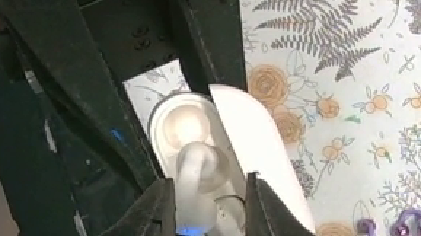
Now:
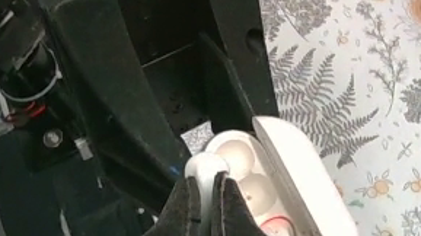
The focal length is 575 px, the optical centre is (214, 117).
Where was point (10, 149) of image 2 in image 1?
out of view
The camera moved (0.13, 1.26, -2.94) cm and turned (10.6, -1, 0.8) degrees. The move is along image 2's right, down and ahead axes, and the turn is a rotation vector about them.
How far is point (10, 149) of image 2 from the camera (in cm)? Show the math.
Match in image 1: out of view, so can't triangulate
Depth by eye: about 57.2 cm
